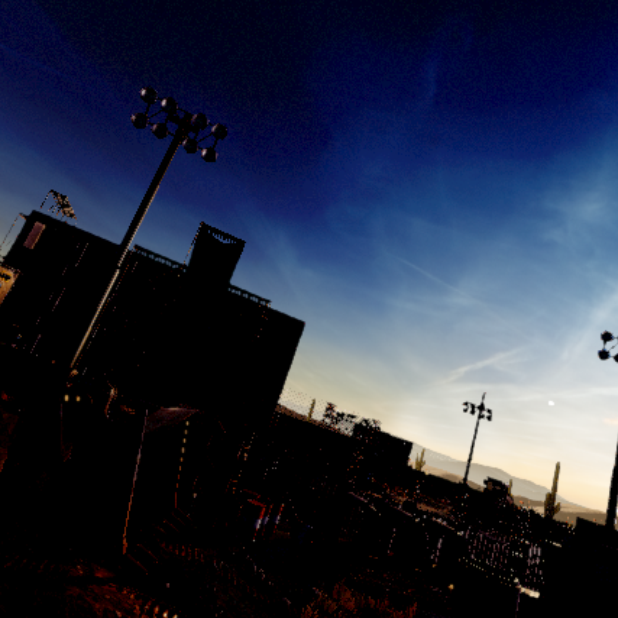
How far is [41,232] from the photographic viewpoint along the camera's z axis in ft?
132

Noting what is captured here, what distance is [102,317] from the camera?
122 feet

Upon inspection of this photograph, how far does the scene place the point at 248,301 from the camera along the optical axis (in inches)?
1633

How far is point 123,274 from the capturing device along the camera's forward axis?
3815 cm

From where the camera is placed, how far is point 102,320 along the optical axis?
123 ft

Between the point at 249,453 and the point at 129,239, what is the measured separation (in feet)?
81.0

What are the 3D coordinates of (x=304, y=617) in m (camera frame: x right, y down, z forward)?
(-0.08, 5.62, 8.95)

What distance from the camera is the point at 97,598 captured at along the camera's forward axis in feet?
22.4

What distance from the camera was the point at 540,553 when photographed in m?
42.9

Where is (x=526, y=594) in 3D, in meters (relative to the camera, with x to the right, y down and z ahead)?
(7.34, 9.51, 16.15)

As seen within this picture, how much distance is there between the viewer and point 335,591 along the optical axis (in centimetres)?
1096

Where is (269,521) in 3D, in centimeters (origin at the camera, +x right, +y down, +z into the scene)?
(-116, 625, 1431)

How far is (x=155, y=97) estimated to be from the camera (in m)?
13.8
